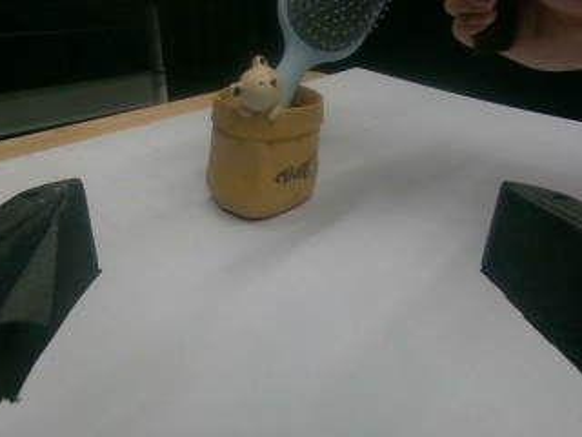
The pot at (264,155) lies at roughly 10.0 inches from the camera.
Comparing point (362,361) and point (337,137), the smaller distance from the camera belongs to point (362,361).
The range from the camera to point (110,352) is 7.1 inches.
The distance from the camera to point (399,181) exceeds that to point (333,210) by 1.9 inches.
Point (77,44) has a depth from the camera of 60.0 inches.
The camera sees point (62,348) at a depth of 7.1 inches.
